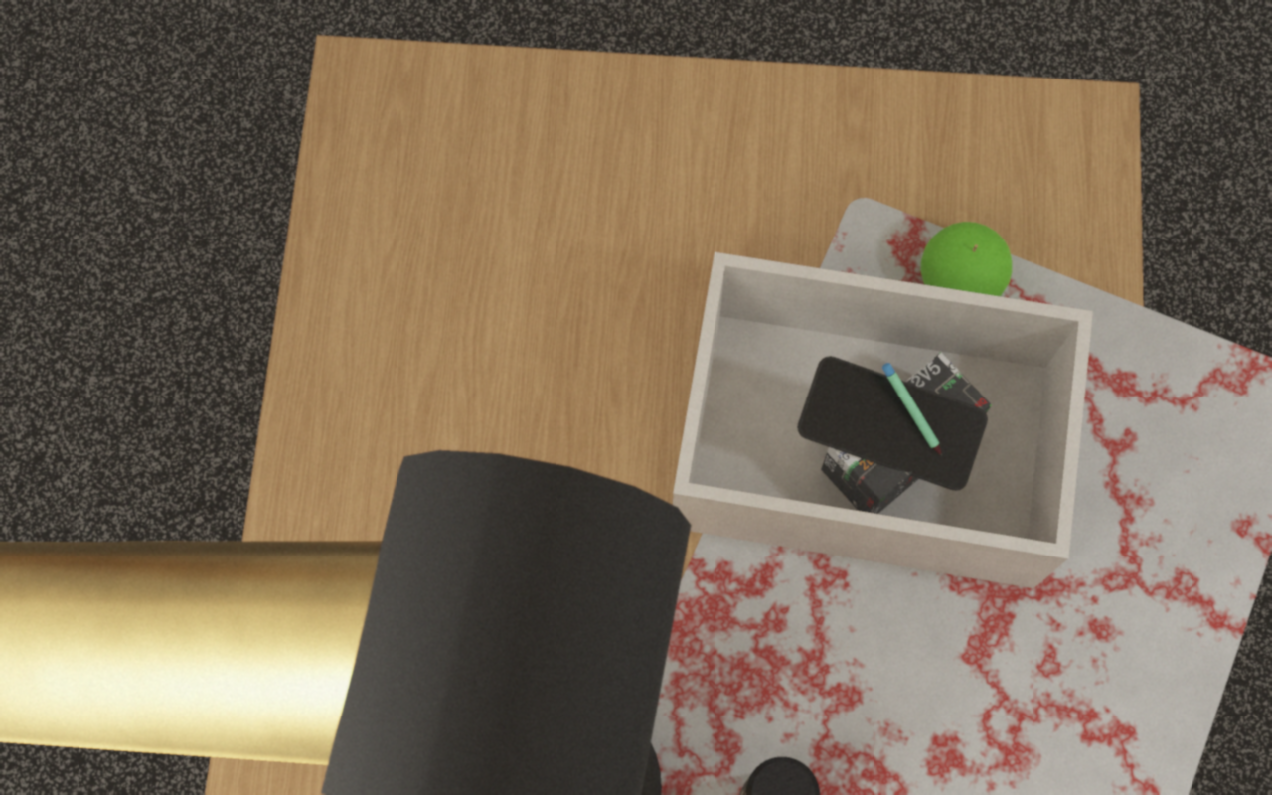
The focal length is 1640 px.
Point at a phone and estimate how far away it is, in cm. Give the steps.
Position in the image: (886, 425)
Endpoints: (808, 393), (977, 453)
Size in the image = √((977 - 808)² + (453 - 393)²) = 179 px
Actual size ≈ 14.2 cm
Depth = focal length · actual size / size in the image = 1640 · 14.2 / 179 = 130.1 cm
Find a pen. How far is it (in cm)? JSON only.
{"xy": [911, 407], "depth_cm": 127.5}
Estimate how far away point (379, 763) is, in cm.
53.2
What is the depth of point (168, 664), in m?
0.60
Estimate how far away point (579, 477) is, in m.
0.55
